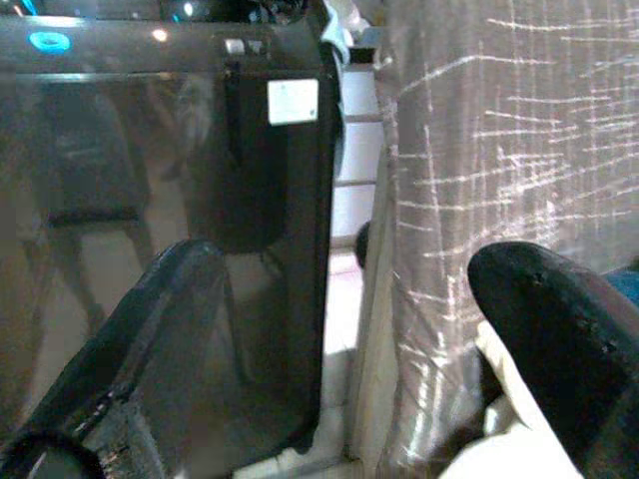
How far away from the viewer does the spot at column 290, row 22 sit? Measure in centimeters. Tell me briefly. 41.8 cm, roughly.
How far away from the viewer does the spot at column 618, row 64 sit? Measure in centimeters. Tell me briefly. 24.5 cm, roughly.
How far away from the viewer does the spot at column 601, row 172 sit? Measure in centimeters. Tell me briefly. 25.1 cm, roughly.
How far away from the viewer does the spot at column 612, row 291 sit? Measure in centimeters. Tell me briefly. 7.1 cm, roughly.
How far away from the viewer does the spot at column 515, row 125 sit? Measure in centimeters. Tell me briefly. 22.0 cm, roughly.
